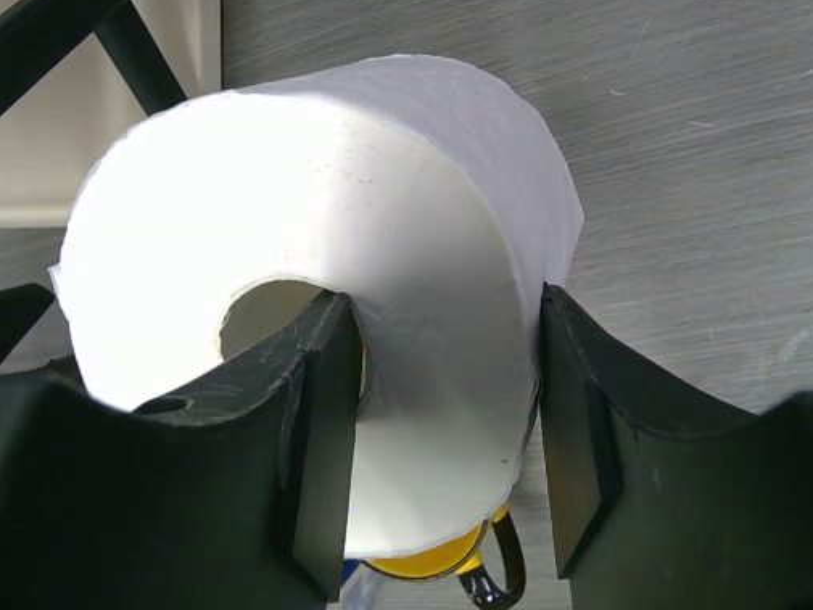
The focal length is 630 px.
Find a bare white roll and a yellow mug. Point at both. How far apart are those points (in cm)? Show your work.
Bare white roll: at (400, 182), depth ≈ 11.6 cm
Yellow mug: at (456, 557), depth ≈ 29.2 cm
Difference across the image ≈ 16.3 cm
Depth difference = 29.2 - 11.6 = 17.6 cm
Straight-line distance = √(difference across the image² + depth difference²) = √(16.3² + 17.6²) = 24.0 cm
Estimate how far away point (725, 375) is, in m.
0.335
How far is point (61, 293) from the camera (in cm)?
13.7
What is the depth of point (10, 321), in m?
0.326
